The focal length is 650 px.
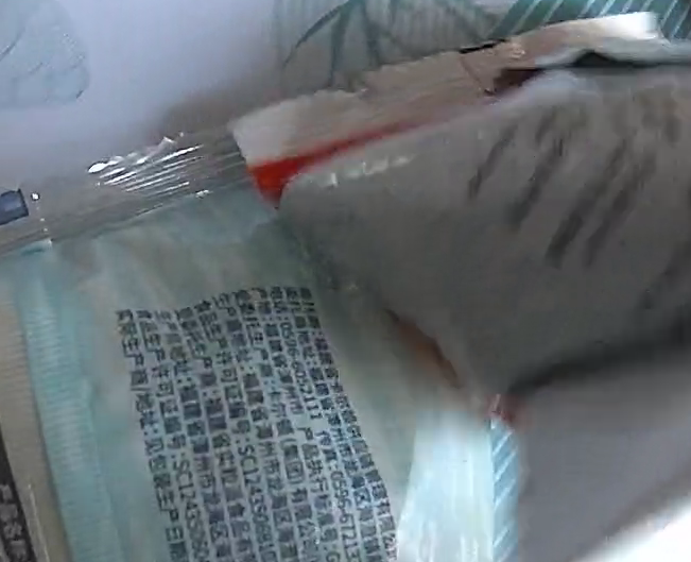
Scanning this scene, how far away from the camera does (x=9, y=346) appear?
3.24 inches

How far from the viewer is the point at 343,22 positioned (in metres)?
0.124

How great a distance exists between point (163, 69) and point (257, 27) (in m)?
0.020

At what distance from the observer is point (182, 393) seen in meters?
0.084

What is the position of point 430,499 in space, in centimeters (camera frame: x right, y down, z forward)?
(1.3, 3.0, 8.8)

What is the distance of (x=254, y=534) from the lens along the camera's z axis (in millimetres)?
79

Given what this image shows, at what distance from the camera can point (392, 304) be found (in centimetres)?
9.5

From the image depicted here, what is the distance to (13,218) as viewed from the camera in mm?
94

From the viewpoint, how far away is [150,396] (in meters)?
0.083

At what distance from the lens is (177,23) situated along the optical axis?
0.116m

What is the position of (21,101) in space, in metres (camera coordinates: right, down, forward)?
(-0.057, -0.036, 0.108)

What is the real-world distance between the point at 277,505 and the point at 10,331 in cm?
4.5

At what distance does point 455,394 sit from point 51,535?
61mm

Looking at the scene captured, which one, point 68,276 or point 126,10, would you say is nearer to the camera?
point 68,276

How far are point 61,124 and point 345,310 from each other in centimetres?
6.2

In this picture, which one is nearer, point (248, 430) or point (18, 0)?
point (248, 430)

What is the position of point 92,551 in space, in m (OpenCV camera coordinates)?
(-0.032, 0.034, 0.075)

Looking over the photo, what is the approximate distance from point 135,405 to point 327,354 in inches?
1.08

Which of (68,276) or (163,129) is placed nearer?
(68,276)

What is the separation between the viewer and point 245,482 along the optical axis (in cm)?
8.1
